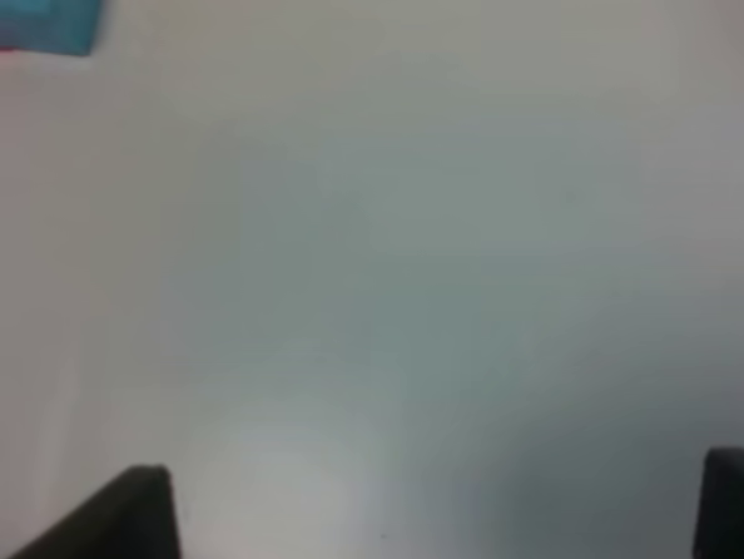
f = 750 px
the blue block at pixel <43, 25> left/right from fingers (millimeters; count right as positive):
-164
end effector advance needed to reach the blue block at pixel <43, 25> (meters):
0.267
